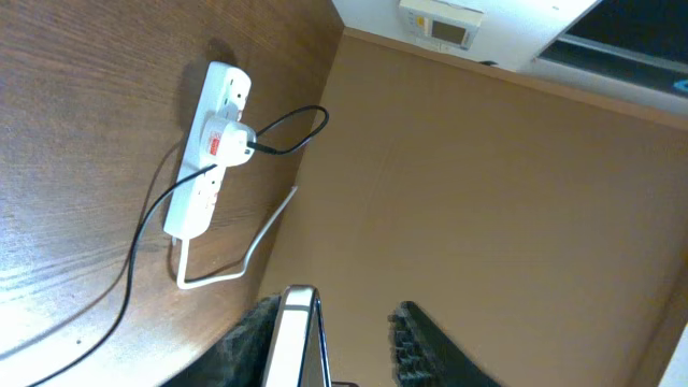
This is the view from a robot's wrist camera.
<question>What's the camera's distance to the phone at (296,339)? [m] Return JSON.</question>
<answer>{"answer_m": 0.071}</answer>
<question>am i right that the white socket at (204,161) is further from camera than the point at (617,178)
Return JSON.</question>
<answer>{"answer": false}</answer>
<question>How much extra distance from the camera does the point at (610,335) have compared with the point at (73,18)? [m] Return JSON.</question>
<answer>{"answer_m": 0.435}</answer>
<question>what is distance of the point at (290,73) to the camera
[m] Return JSON.</question>
<answer>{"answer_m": 0.578}</answer>
<question>Tell me the distance between the camera and the point at (227,130). [m] Return JSON.</question>
<answer>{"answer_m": 0.363}</answer>
<question>What's the depth of the point at (175,23) in this frame? [m] Return JSON.</question>
<answer>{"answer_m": 0.315}</answer>
<question>Say the depth of the point at (203,67). [m] Return JSON.</question>
<answer>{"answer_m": 0.371}</answer>
